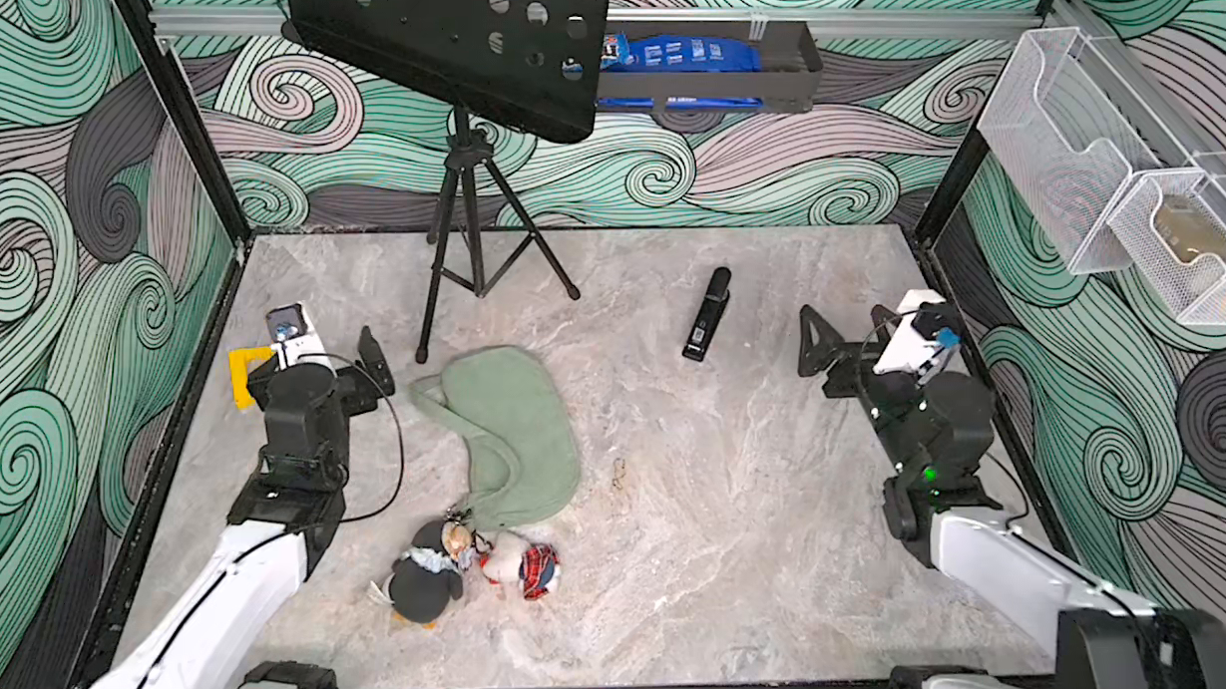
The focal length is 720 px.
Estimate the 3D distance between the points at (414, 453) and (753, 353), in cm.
50.9
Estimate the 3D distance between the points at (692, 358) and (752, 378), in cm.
8.9
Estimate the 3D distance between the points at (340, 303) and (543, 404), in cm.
37.4
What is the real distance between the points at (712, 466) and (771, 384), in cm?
15.7
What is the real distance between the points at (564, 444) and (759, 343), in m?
0.348
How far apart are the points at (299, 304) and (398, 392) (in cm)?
34.0
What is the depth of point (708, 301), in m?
1.084
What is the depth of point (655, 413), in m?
1.012
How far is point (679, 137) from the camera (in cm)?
114.5
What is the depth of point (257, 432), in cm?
99.2
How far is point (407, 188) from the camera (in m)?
1.243
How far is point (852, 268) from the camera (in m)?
1.191
